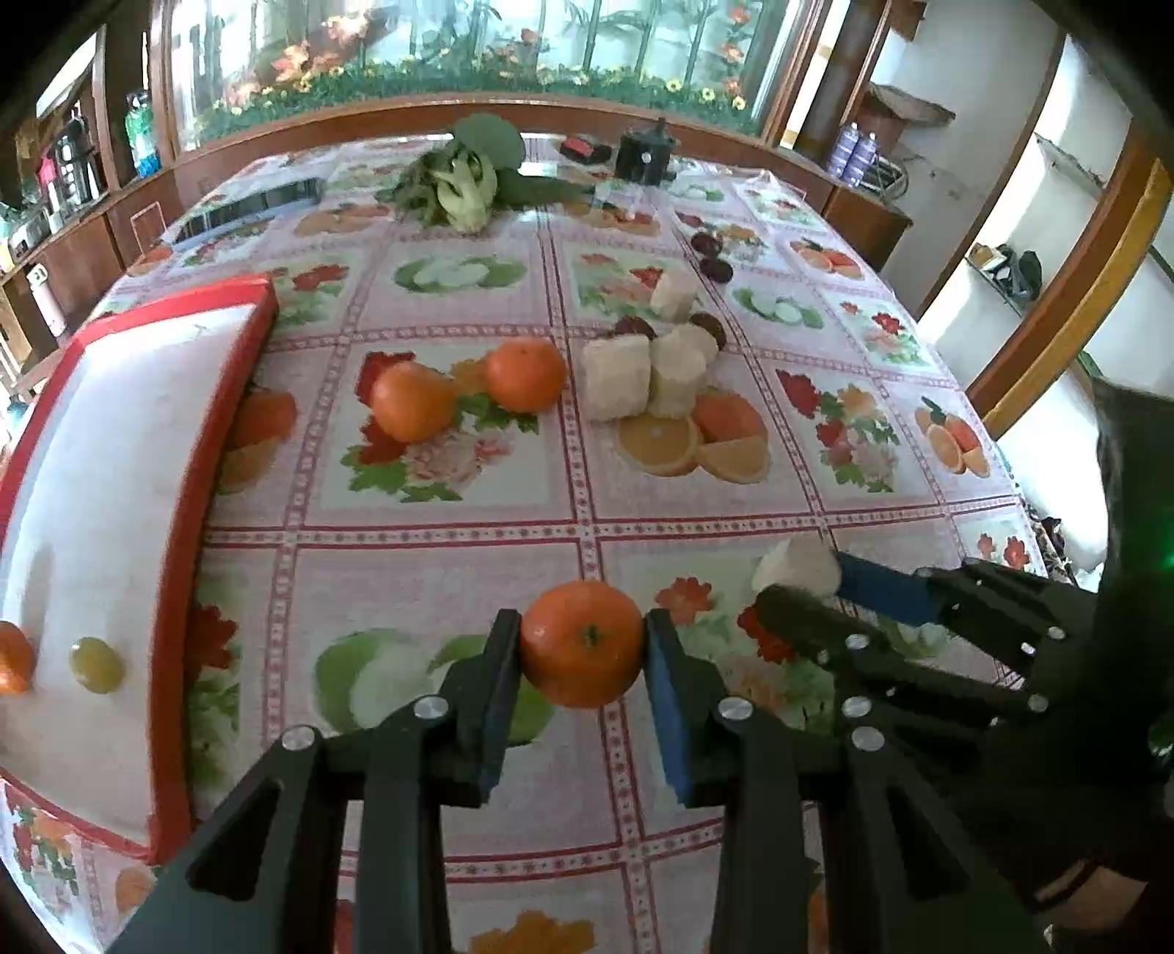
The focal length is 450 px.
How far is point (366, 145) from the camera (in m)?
0.393
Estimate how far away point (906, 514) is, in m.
0.218
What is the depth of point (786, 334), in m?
0.284
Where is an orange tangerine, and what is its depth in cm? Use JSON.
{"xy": [582, 643], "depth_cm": 10.1}
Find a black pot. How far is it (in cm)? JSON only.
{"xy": [646, 155], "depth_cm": 37.9}
